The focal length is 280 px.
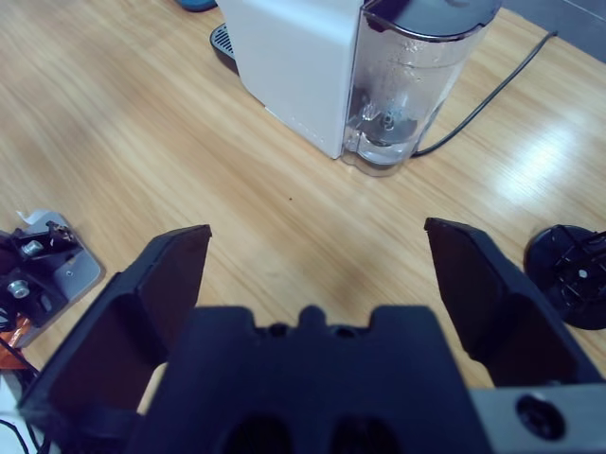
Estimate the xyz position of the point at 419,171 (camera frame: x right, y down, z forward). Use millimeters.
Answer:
(131, -83, 338)

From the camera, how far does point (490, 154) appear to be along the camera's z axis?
1.134ft

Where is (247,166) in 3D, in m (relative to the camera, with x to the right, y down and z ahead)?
(-0.077, -0.090, 0.342)

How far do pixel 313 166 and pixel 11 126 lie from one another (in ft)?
1.391

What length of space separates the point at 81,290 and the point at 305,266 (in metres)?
0.228

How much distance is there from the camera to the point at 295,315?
0.280 metres

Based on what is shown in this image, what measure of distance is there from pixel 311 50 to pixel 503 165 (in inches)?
10.38

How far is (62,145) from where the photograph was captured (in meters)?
0.357

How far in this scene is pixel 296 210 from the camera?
321 millimetres

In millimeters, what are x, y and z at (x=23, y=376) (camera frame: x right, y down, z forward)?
(-292, 139, 273)

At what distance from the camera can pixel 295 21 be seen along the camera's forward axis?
0.231 metres

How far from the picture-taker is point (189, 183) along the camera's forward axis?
0.334m

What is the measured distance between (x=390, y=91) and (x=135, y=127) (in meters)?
0.324

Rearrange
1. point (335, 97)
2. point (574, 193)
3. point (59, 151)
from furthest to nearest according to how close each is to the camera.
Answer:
point (59, 151)
point (574, 193)
point (335, 97)

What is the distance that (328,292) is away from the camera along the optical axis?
287mm

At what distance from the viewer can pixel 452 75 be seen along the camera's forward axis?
22.1 cm

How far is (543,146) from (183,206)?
448mm

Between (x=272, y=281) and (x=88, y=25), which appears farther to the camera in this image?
(x=88, y=25)

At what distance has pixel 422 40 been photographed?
0.598 feet

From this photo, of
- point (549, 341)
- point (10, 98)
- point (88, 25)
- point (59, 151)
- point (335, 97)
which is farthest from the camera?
point (88, 25)

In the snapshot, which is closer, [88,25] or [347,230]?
[347,230]

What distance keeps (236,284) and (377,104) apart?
218mm
